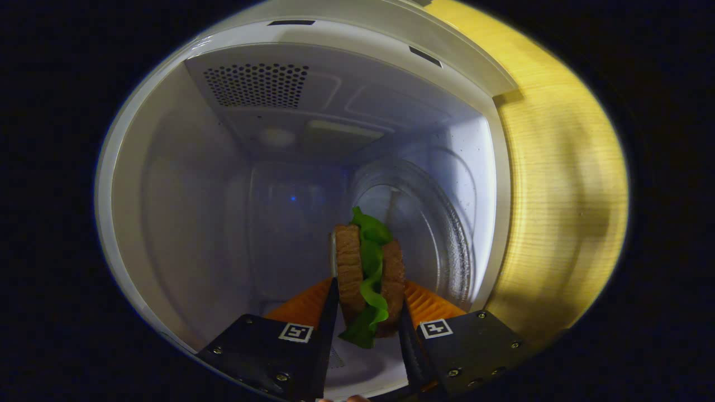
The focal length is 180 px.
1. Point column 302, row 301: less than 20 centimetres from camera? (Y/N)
Y
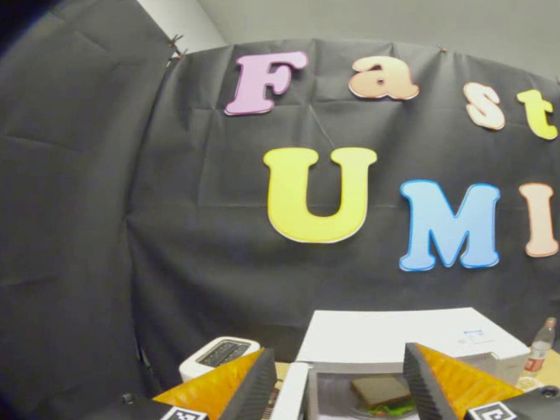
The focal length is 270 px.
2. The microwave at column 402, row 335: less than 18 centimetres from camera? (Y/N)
N
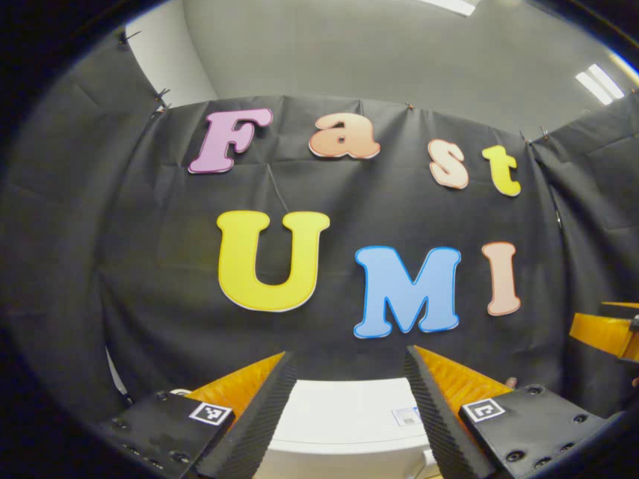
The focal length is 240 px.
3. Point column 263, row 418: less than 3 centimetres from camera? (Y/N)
N
